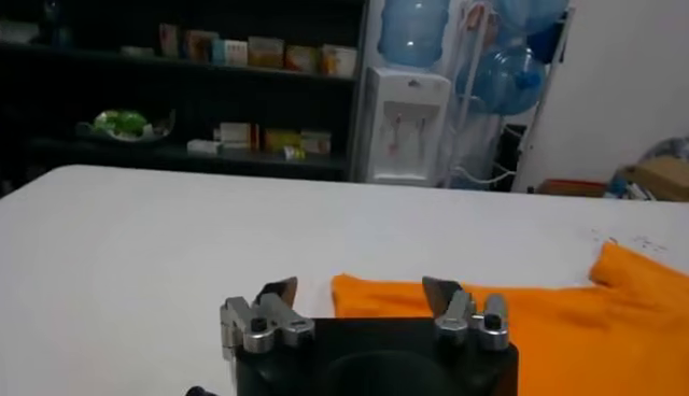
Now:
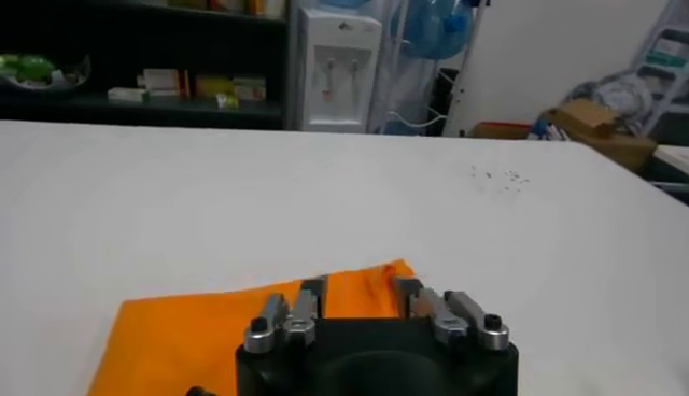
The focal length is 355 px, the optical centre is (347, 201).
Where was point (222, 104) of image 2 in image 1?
[289, 156]
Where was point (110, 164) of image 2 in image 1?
[208, 212]
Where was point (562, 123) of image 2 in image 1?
[644, 181]
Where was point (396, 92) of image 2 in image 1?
[459, 147]
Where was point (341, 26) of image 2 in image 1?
[411, 83]
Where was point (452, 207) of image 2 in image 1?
[582, 276]
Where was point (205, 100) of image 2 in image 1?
[273, 152]
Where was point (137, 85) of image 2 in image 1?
[213, 138]
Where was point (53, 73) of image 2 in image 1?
[145, 127]
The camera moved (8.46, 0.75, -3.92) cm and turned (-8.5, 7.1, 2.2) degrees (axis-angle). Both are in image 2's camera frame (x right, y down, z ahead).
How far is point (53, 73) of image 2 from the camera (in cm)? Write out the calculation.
Same point in image 1: (145, 127)
Lens distortion: small
With the camera's turn undone = (145, 127) rotated by (8.5, -7.1, -2.2) degrees = (67, 71)
Parallax in x = 67 - 53 = 14 px
Pixels from centre = 67 - 347 = -280 px
Depth = (focal length · move right - pixels from centre · move ahead) / parallax = (355 · 8.46 - (-280) · (-3.92)) / 14 = (3003.3 - 1097.6) / 14 = 1905.7 / 14 = 136.1 cm
